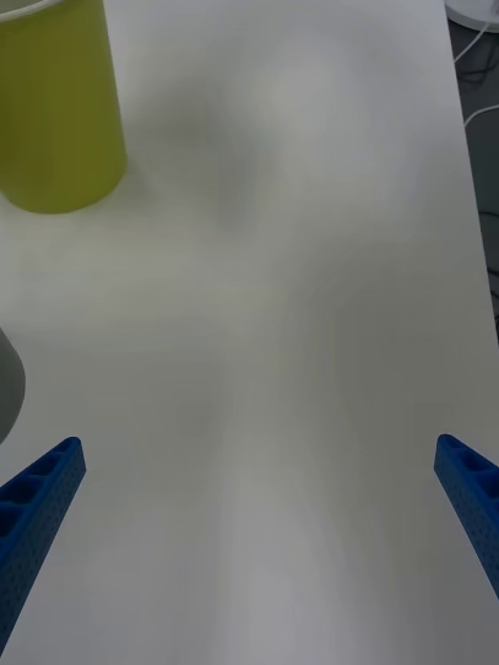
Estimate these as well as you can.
Seen from the camera, the surface at (336, 307) lies at a depth of 486 mm.
The direct distance between the surface at (265, 163) and the surface at (204, 541) works out to 430 mm.
Relative to the camera, the surface at (119, 605) sits at a depth of 378 mm.
Measured from the camera, the surface at (362, 589) is 374 mm away.
